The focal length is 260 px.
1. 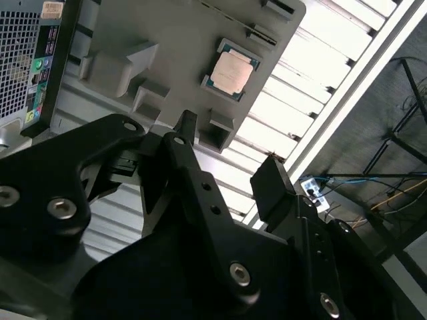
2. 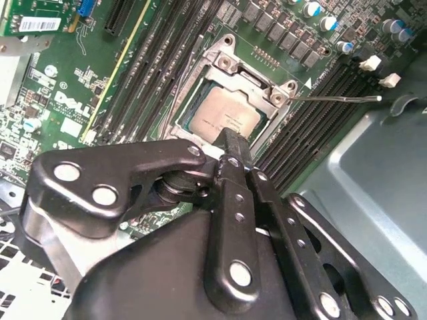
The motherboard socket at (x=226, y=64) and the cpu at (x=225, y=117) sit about four centimetres from each other.
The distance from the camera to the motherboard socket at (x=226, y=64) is eighteen centimetres.
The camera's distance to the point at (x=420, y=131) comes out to seventeen centimetres.
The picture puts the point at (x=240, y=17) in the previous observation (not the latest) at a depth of thirty-one centimetres.
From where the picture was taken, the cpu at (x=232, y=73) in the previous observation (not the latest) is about thirty-two centimetres away.
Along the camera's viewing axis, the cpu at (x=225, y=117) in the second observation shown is twenty centimetres out.
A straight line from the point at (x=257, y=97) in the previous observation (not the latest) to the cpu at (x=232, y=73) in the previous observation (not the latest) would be five centimetres long.
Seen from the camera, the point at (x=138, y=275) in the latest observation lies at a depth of six centimetres.
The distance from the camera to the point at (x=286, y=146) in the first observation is thirty-nine centimetres.
